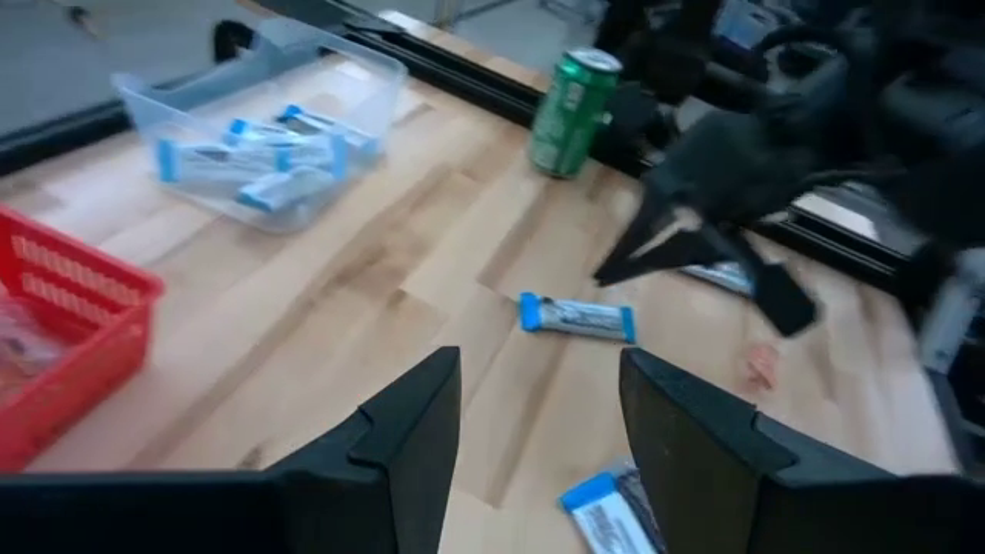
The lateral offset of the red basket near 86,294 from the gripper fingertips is 22.7 centimetres to the left.
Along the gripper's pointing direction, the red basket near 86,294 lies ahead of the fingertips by 14.5 centimetres.
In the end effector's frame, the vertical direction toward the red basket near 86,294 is down.
